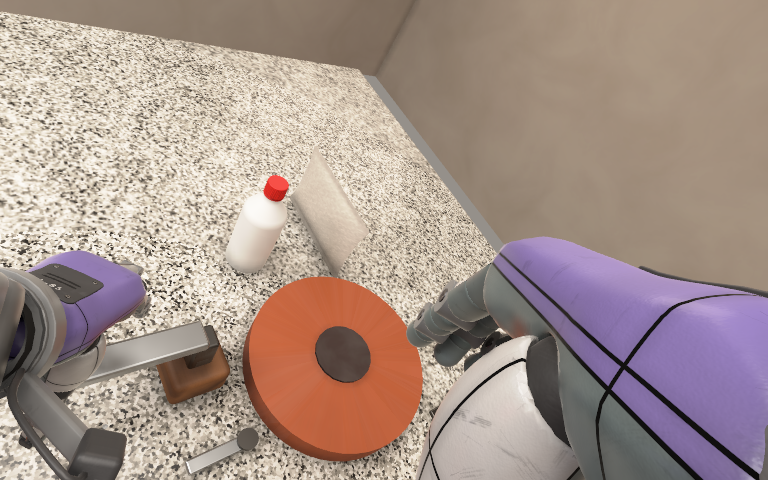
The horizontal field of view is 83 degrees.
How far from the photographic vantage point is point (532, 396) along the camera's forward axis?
0.266ft

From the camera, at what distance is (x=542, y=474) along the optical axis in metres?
0.08

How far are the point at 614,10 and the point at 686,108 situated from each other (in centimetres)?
55.0

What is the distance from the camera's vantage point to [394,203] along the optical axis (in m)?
1.02

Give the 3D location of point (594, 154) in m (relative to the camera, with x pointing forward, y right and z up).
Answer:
(2.086, 1.012, 0.411)

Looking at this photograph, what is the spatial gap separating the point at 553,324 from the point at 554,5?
2.48 metres

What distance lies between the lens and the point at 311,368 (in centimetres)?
61.4

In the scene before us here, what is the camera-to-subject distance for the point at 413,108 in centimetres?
289.2

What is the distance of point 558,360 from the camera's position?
7.9 centimetres

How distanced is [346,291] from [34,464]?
43.6 centimetres

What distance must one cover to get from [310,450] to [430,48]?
2643mm

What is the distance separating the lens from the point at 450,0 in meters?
2.56

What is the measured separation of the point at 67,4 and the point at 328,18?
126.9 cm

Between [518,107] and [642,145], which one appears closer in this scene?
[642,145]

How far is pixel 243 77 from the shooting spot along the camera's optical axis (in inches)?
41.11

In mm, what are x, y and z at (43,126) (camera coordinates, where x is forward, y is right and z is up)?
(694, -545, 182)

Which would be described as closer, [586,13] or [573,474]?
[573,474]

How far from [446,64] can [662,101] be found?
1231 millimetres

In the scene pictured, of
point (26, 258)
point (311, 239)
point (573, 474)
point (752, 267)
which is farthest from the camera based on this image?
point (752, 267)

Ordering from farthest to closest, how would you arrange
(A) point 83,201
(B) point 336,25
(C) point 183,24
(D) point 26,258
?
(B) point 336,25 → (C) point 183,24 → (A) point 83,201 → (D) point 26,258

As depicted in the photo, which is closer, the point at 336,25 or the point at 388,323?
the point at 388,323

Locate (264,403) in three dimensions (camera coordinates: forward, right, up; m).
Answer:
(0.554, -0.153, -0.209)

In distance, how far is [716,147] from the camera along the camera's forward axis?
173.9cm
